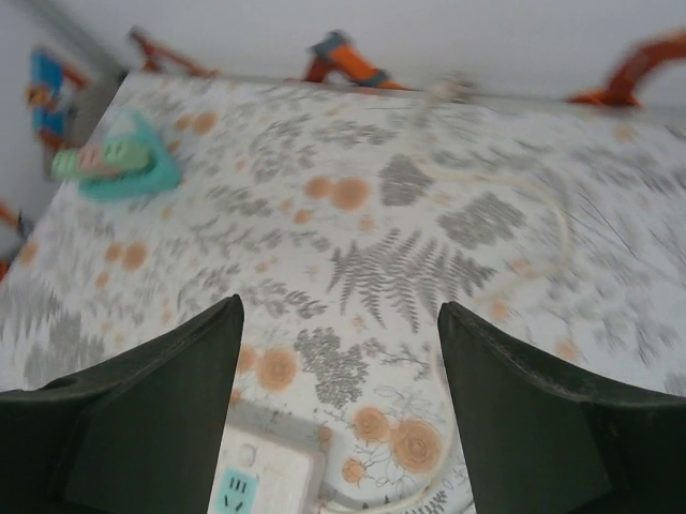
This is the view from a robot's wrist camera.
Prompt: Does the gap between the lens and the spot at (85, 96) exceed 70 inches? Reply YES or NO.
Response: NO

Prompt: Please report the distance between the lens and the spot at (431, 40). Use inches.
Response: 16.5 inches

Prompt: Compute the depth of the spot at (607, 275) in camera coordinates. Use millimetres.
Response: 335 millimetres

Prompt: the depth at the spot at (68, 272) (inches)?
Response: 22.5 inches

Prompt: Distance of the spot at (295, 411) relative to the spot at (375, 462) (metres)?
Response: 0.086 metres

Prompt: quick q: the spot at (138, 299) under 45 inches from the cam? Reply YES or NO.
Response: YES

